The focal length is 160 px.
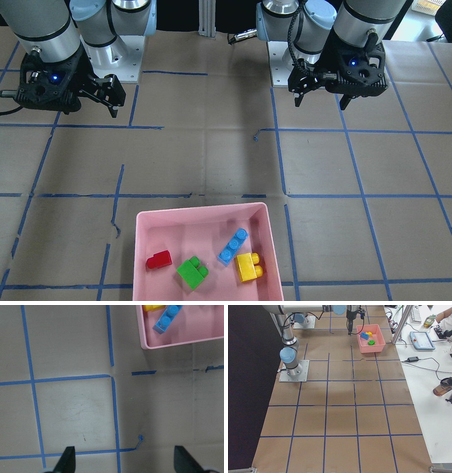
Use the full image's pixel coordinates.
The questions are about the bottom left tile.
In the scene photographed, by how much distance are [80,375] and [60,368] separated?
0.060 meters

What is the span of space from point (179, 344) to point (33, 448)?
51.9 cm

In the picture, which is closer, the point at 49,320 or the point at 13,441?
the point at 49,320

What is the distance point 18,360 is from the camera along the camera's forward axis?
0.475m

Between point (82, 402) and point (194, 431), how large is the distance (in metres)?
0.356

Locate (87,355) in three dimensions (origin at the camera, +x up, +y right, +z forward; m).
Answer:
(0.100, -0.072, 0.472)

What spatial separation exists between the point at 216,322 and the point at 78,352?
1.306 feet

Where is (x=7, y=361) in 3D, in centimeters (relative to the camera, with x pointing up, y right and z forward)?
(8.3, -30.9, 47.5)

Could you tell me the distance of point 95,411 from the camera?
495 mm

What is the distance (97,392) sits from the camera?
1.599 feet

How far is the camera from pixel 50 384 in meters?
0.484

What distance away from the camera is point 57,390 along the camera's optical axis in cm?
48.7

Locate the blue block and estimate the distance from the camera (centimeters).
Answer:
(167, 319), 40.1 centimeters

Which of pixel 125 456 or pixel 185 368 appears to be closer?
pixel 185 368

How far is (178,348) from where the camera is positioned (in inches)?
18.44

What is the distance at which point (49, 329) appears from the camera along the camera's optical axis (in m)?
0.463

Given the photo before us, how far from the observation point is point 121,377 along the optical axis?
481mm

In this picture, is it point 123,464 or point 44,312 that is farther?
point 123,464
